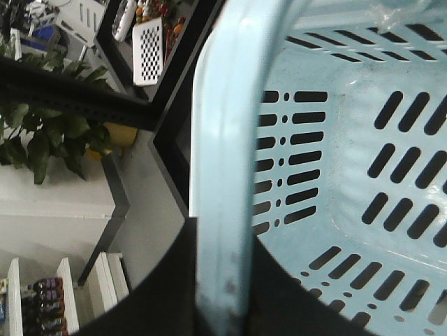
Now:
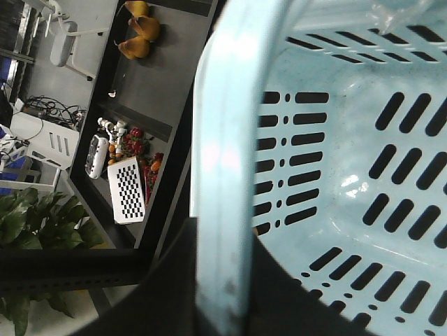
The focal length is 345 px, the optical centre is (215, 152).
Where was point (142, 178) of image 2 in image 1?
[164, 41]
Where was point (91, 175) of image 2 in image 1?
[117, 37]
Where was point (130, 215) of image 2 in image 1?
[148, 77]
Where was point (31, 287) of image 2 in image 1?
[55, 103]
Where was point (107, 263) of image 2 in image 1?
[123, 104]
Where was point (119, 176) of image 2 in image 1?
[142, 38]
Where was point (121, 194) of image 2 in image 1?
[143, 56]
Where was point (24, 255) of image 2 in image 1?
[51, 74]
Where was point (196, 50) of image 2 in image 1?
out of view
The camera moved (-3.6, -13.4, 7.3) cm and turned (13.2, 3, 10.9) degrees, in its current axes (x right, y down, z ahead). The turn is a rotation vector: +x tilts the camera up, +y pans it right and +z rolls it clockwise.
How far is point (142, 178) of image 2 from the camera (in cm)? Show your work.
Match in image 1: (164, 41)
Lens distortion: small
With the camera's turn undone = (164, 41) rotated by (-13.2, -3, -10.9) degrees = (136, 136)
Disparity in y = 136 - 178 = -42 px
Pixels from centre = 136 - 152 = -16 px
Depth = (focal length · move down - pixels from centre · move ahead) / disparity = (345 · (-13.4) - (-16) · 7.3) / (-42) = (-4623 - (-116.8)) / (-42) = -4506.2 / (-42) = 107.3 cm
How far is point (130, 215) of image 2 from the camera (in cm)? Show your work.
Match in image 1: (148, 77)
Lens distortion: small
With the camera's turn undone = (148, 77) rotated by (-13.2, -3, -10.9) degrees = (125, 172)
Disparity in y = 172 - 215 = -43 px
Pixels from centre = 172 - 152 = 20 px
Depth = (focal length · move down - pixels from centre · move ahead) / disparity = (345 · (-13.4) - 20 · 7.3) / (-43) = (-4623 - 146) / (-43) = -4769 / (-43) = 110.9 cm
